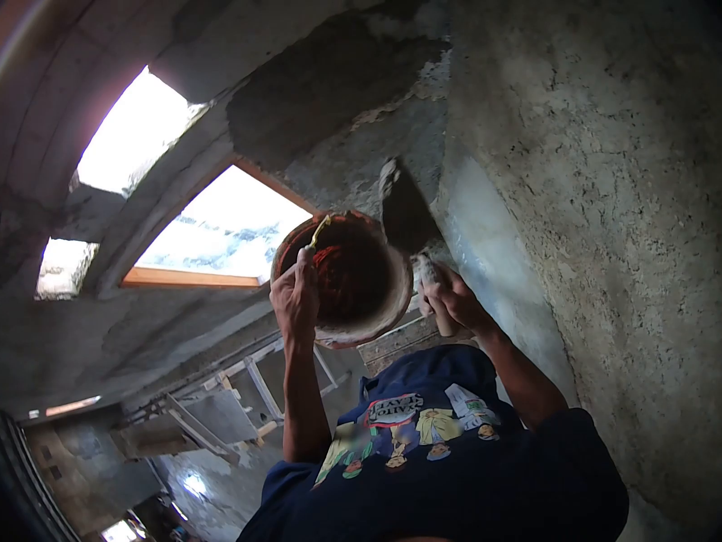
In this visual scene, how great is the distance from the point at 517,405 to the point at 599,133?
1.594 ft

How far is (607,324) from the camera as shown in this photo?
0.499 metres

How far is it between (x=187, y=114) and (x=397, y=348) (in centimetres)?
86.0

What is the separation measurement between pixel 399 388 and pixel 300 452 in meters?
0.219

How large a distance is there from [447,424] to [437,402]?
2.90 inches

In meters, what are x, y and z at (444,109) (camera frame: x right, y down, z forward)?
(0.314, -0.627, 0.910)

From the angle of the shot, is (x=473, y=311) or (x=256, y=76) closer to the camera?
(x=473, y=311)

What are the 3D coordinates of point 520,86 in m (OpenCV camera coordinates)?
(0.341, -0.405, 0.433)

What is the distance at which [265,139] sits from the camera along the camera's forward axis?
0.662m

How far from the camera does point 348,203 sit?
4.363ft

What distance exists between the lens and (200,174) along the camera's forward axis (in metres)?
0.631

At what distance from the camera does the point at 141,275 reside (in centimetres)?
87.0

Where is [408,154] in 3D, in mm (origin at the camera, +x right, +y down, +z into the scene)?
(206, -519, 1152)

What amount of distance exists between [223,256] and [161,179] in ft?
2.763

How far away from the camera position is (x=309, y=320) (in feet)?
1.188

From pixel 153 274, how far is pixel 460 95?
4.452ft

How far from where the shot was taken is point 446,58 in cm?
61.1

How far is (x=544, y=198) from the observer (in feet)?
1.998

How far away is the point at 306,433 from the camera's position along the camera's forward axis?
362 mm
